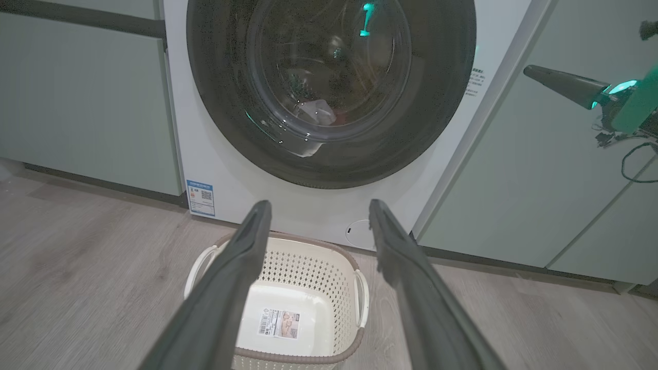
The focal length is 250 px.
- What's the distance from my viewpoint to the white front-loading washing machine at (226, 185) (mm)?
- Roughly 635 millimetres
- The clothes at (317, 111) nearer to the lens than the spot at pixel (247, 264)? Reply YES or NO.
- NO
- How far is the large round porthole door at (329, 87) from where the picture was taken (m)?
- Roughly 0.509 metres
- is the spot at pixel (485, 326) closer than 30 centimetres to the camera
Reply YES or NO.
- NO
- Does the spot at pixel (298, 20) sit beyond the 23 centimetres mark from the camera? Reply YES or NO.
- YES
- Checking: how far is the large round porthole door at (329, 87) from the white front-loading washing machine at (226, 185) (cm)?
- Roughly 35.1 centimetres
